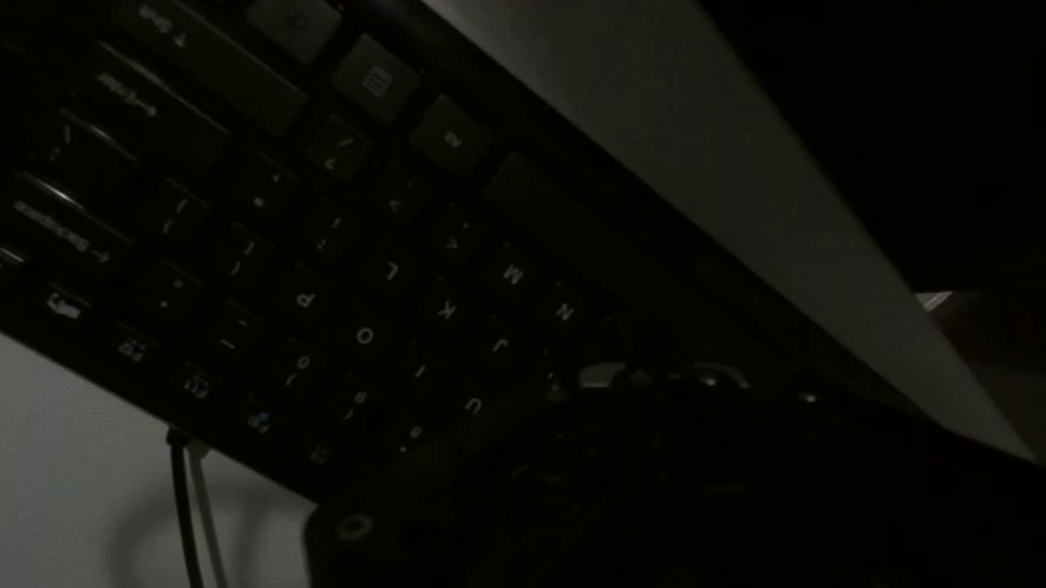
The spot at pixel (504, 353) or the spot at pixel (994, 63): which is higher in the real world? the spot at pixel (994, 63)
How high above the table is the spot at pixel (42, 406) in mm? 0 mm
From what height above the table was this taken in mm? 182 mm
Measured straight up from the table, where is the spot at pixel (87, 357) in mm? 21 mm
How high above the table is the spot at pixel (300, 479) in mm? 21 mm
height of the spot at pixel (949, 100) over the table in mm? 29 mm
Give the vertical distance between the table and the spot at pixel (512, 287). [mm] 15 mm
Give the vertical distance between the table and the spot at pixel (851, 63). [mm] 17 mm
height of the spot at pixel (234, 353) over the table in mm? 20 mm
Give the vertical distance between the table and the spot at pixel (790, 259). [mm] 0 mm
